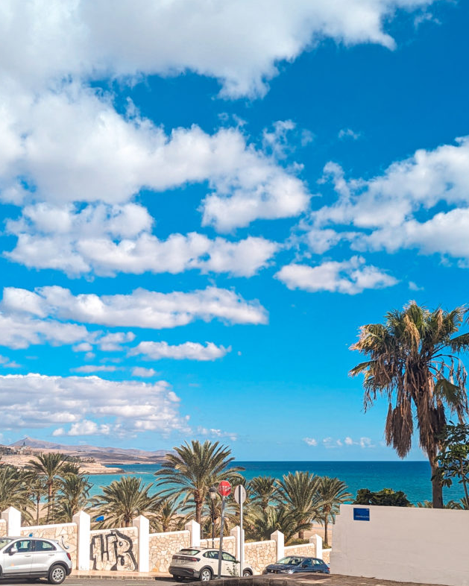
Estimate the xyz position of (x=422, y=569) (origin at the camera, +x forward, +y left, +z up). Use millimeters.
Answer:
(16191, -4627, -6810)

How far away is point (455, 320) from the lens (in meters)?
20.1

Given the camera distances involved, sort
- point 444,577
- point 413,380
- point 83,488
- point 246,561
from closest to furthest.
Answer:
point 444,577 → point 413,380 → point 246,561 → point 83,488

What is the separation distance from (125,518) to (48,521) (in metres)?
5.82

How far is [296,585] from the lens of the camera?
16.2m

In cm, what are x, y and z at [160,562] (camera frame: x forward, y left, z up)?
(3216, 355, -1301)

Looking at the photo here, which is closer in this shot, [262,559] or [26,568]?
[26,568]

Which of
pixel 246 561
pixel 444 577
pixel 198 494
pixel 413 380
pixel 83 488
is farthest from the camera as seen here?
pixel 83 488

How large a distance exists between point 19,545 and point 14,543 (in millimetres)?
182

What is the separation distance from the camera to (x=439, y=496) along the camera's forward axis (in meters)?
19.0

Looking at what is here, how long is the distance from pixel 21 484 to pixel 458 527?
35.9 metres

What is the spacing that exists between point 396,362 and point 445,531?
5568mm

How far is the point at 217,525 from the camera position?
43171 mm

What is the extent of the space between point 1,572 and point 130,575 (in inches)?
355

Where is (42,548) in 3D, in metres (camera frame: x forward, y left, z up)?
(20.94, 5.98, -7.98)

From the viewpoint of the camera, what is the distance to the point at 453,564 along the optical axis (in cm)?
1571

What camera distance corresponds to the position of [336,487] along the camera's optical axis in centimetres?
4775

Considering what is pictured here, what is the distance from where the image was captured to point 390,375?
20181 millimetres

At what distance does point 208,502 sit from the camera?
43.8m

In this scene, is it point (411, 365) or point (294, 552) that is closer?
point (411, 365)

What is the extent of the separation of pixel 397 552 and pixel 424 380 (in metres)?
5.21

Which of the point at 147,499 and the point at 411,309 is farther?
the point at 147,499

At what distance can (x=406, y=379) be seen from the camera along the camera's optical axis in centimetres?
1984
